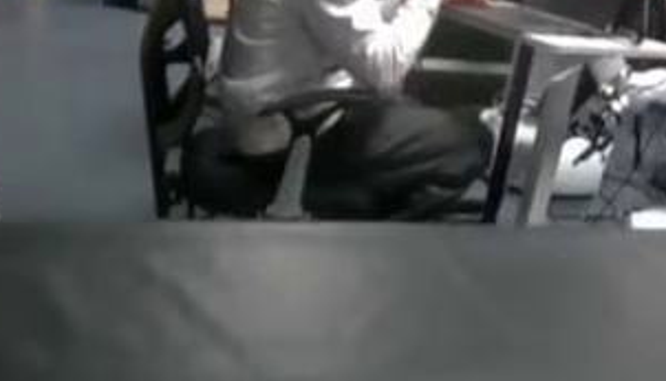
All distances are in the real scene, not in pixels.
Q: Could you work out the distance between point (411, 276) and point (281, 7)?
A: 1.12 m
Q: Depth reading at point (281, 7)?
A: It's about 1.53 m away.
Q: How far back from the lens is point (309, 214)?
A: I'd estimate 1.65 m.
Q: Given point (411, 276) and point (506, 29), return the one farther from the camera.
A: The more distant is point (506, 29).
Q: Is point (589, 300) located more distant from the camera compared to point (318, 329)?
A: yep
Q: Distance, point (506, 29) to point (36, 177)?
A: roughly 1.77 m
Q: How far is point (36, 177) from where the picture was taken?
A: About 2.60 m.
